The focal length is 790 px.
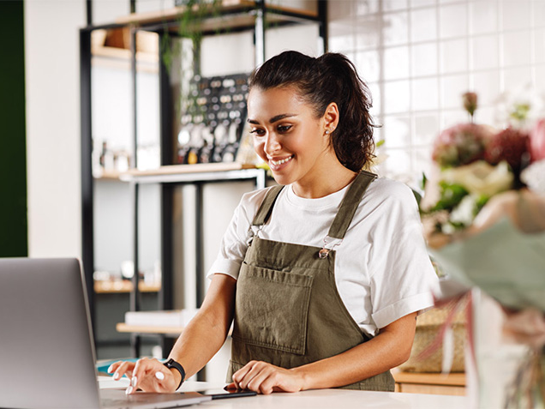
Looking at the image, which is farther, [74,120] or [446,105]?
[74,120]

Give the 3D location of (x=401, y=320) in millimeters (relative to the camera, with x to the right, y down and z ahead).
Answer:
(286, 256, 1753)

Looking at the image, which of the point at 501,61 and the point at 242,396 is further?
the point at 501,61

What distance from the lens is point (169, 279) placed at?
12.5 ft

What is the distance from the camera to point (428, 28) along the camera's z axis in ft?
10.5

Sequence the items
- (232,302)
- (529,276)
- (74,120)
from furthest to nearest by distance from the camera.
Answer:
(74,120)
(232,302)
(529,276)

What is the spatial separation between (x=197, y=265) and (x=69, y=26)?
5.30ft

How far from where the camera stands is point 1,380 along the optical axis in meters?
1.34

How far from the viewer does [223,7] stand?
126 inches

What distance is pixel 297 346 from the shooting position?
5.88ft

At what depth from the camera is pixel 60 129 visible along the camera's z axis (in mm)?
4250

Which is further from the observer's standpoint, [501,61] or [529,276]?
[501,61]

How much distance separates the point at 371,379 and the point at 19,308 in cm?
83

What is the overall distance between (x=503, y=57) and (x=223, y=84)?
47.6 inches

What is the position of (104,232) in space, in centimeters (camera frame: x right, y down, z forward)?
(-113, 19, 535)

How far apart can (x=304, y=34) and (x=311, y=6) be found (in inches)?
4.9

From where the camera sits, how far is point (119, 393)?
1535 mm

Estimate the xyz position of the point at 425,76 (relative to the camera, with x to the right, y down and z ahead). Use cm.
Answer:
(62, -52, 320)

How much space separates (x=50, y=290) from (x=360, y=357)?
2.44 feet

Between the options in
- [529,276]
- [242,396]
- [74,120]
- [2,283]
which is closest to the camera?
[529,276]

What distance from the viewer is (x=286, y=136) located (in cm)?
191

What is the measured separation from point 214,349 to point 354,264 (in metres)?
0.40

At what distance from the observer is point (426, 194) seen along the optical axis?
990 mm
